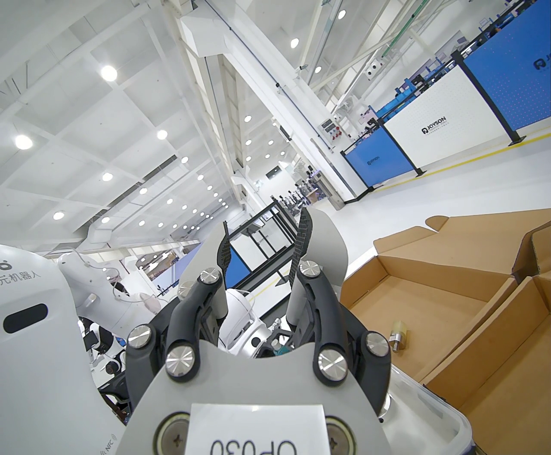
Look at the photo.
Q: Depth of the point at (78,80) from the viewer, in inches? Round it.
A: I'd estimate 92 in.
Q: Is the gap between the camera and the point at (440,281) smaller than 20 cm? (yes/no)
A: No
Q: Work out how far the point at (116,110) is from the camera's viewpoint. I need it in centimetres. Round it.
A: It's about 299 cm away.
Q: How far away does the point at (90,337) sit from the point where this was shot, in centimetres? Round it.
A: Maybe 218 cm.
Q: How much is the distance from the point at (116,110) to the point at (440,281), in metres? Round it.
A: Approximately 4.07 m.
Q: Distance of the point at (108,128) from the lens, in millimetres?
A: That's 3122 mm.
